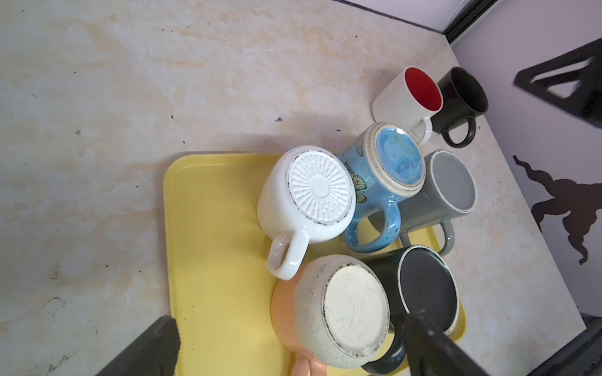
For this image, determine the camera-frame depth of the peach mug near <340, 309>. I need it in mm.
218
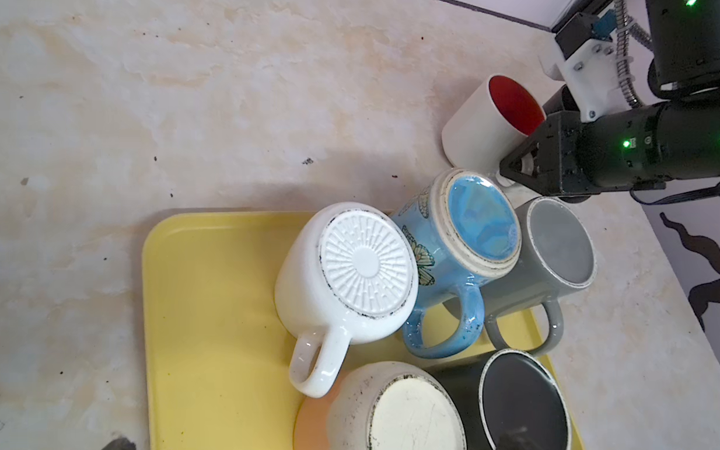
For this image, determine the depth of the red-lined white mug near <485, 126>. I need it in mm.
443
